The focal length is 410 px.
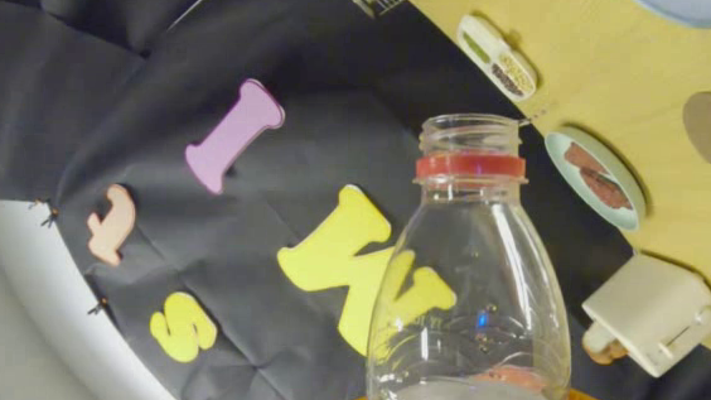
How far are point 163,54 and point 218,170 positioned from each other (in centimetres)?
43.4

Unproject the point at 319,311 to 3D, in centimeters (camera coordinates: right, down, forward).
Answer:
(-9.3, 29.1, 93.2)

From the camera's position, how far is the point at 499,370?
3.48 inches

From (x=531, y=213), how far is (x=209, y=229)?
751 millimetres

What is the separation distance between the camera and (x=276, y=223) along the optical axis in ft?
3.064

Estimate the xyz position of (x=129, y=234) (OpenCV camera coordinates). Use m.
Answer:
(-0.689, 0.096, 1.100)

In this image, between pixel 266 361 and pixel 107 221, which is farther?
pixel 107 221

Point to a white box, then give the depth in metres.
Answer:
(652,313), 0.430 metres

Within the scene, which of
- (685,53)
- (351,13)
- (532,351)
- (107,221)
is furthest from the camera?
(107,221)

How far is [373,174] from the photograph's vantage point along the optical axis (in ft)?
2.746

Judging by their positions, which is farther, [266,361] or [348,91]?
[266,361]

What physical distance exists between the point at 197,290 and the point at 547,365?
1.090 m

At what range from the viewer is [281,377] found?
38.98 inches

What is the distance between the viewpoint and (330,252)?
89.2 cm

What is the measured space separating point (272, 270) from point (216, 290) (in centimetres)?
19.8

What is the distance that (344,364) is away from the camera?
0.925 metres

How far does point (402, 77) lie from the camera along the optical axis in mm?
804

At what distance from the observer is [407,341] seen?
0.098 meters

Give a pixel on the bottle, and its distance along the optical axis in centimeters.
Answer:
[468, 355], 9.1 centimeters
